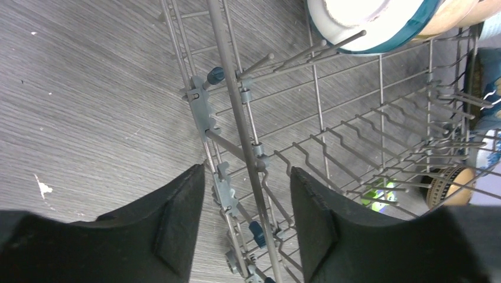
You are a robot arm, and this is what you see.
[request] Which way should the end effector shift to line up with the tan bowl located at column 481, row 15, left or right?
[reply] right
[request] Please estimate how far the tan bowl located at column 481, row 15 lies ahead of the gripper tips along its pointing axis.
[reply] about 21.7 cm
